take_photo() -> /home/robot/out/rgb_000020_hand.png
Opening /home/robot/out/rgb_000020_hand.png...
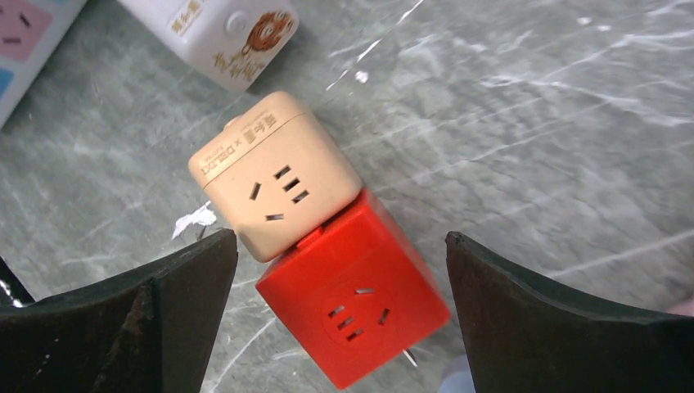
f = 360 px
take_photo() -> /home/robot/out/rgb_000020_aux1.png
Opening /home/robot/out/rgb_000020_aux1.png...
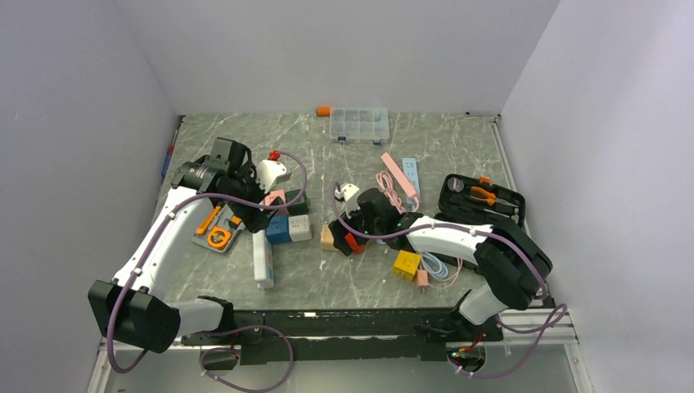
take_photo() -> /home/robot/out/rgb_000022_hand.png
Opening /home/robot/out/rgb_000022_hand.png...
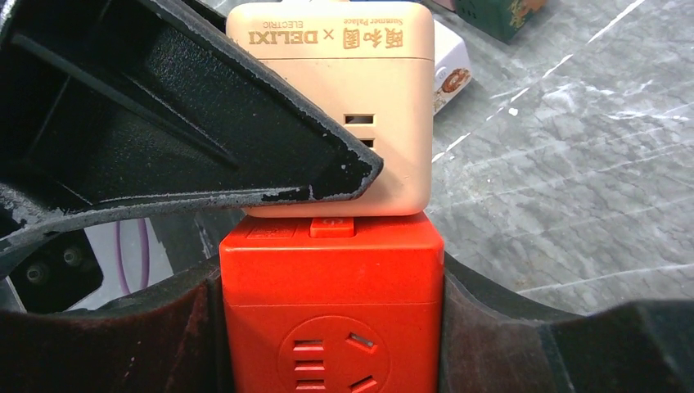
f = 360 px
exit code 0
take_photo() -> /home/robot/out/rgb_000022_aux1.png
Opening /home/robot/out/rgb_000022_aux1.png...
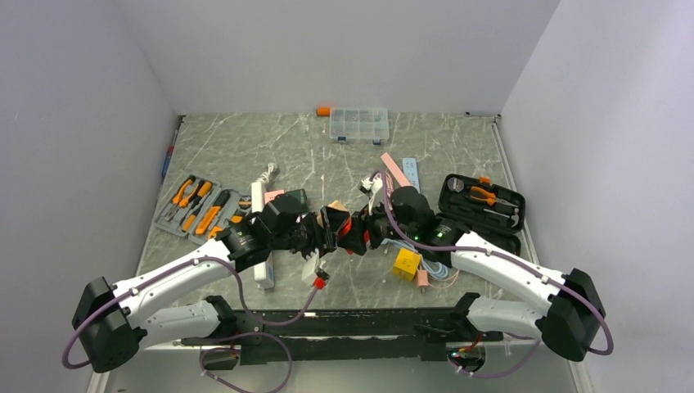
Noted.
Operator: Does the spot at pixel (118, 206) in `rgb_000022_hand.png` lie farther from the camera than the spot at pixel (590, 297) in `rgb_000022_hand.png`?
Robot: No
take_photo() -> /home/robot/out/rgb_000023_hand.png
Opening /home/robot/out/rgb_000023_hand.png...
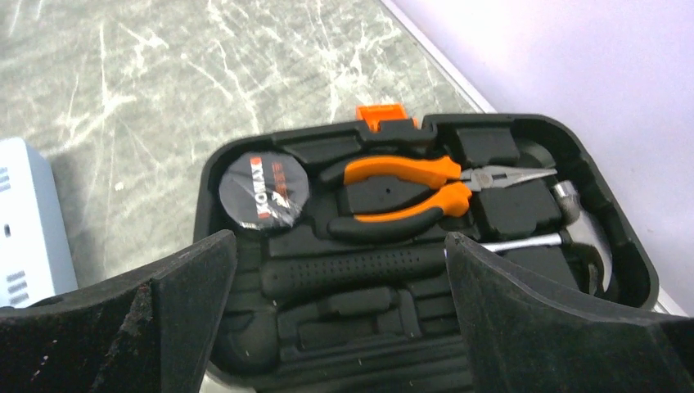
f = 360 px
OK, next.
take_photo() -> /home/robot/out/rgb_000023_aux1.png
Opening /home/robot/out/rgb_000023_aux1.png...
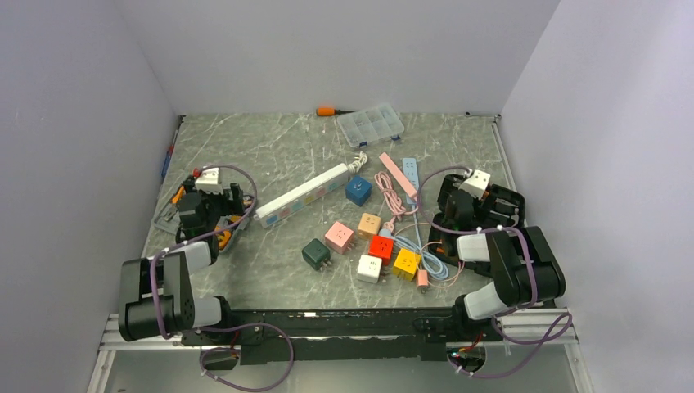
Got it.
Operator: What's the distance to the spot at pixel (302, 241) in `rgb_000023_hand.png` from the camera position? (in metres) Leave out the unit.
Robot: 0.206
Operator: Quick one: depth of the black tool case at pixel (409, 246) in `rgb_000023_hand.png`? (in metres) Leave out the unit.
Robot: 0.213
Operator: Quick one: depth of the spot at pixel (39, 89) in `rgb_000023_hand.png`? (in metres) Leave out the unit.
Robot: 0.269
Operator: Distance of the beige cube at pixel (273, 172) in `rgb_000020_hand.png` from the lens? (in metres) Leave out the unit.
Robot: 0.149
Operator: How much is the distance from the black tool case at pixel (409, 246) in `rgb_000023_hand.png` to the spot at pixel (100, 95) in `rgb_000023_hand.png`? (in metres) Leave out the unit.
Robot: 0.259
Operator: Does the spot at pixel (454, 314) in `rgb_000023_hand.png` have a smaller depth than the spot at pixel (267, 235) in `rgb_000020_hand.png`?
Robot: No
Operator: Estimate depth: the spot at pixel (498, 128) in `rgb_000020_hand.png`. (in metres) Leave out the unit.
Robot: 0.195
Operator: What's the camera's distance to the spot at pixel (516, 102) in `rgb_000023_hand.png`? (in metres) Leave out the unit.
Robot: 0.306
